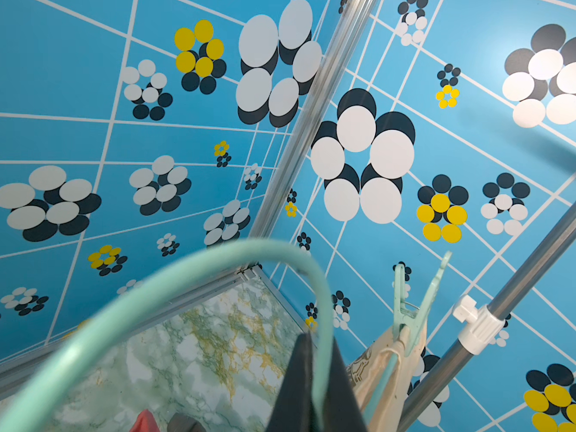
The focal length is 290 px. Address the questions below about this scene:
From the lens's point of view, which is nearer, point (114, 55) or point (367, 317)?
point (114, 55)

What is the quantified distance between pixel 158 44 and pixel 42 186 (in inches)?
8.81

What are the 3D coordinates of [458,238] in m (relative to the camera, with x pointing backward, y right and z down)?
(-0.512, 0.313, 0.037)

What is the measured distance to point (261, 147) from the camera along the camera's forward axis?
62.0 cm

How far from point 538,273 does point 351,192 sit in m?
0.38

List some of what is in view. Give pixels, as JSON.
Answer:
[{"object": "mint clothespin", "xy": [409, 305]}, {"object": "mint plastic hanger", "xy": [263, 248]}]

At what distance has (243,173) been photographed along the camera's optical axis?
63.6 cm

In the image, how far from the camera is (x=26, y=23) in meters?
0.28

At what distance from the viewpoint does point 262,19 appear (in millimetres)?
434

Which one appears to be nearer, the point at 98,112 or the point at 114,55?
the point at 114,55

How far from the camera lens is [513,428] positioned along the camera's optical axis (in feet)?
1.67

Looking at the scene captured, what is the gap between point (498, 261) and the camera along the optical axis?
48.1 cm

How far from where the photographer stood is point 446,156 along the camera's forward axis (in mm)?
498

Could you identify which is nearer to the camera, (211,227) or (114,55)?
(114,55)

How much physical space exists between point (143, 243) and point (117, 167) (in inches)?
6.84

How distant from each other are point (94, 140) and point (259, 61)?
27.2cm

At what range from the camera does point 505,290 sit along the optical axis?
309mm

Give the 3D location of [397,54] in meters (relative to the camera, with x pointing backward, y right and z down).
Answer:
(-0.515, 0.211, -0.290)
